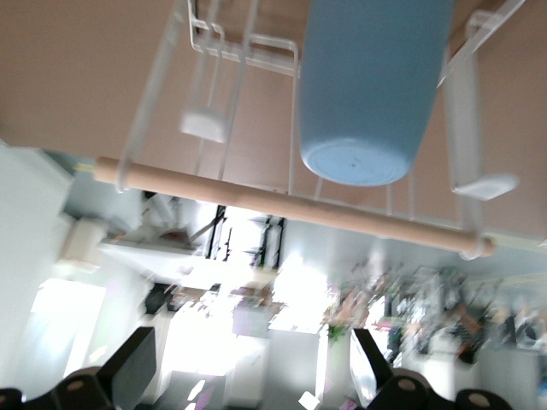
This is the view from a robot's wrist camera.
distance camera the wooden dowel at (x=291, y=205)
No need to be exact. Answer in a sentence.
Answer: The z-distance from the camera to the wooden dowel at (x=291, y=205) is 190mm.
